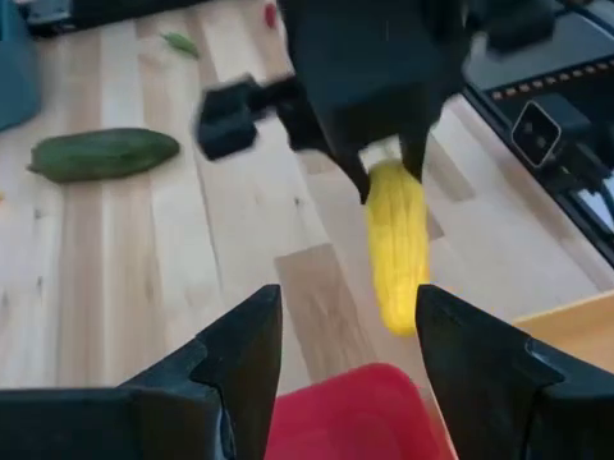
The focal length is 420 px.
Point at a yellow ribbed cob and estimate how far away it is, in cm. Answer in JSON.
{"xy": [397, 208], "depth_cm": 24.2}
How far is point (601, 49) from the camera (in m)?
1.811
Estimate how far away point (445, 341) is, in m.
0.087
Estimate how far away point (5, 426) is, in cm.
3.6
